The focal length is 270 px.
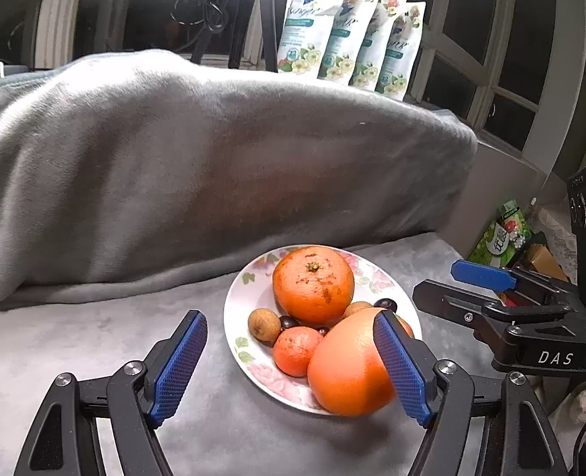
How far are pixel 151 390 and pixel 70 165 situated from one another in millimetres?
171

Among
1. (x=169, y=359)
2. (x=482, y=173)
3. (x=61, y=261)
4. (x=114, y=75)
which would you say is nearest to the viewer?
(x=169, y=359)

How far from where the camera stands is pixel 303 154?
0.233 m

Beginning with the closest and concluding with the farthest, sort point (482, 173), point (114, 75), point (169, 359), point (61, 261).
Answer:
point (169, 359)
point (114, 75)
point (61, 261)
point (482, 173)

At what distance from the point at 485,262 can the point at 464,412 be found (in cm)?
77.4

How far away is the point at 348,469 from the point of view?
137 millimetres

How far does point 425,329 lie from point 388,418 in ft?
0.388

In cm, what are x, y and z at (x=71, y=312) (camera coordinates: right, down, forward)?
(-21.6, 7.1, 18.5)

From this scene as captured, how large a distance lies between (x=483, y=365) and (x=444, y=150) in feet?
0.928

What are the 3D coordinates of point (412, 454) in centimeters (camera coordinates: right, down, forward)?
(9.8, 17.4, 14.5)

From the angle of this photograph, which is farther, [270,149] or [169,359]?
[270,149]

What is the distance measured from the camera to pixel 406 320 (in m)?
0.233

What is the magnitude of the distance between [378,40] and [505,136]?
67.30 inches

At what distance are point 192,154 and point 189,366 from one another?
0.147 metres

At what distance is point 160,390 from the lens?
6.7 centimetres

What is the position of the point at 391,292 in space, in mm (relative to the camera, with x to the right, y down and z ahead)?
(102, 56, 260)

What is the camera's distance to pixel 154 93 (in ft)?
0.489

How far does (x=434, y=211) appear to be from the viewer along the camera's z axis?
0.392 m

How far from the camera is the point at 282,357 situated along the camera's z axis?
0.588 ft

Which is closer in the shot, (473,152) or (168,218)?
(168,218)

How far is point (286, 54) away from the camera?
0.345 meters

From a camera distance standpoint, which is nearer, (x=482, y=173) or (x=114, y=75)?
(x=114, y=75)

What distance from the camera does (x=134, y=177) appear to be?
177 mm
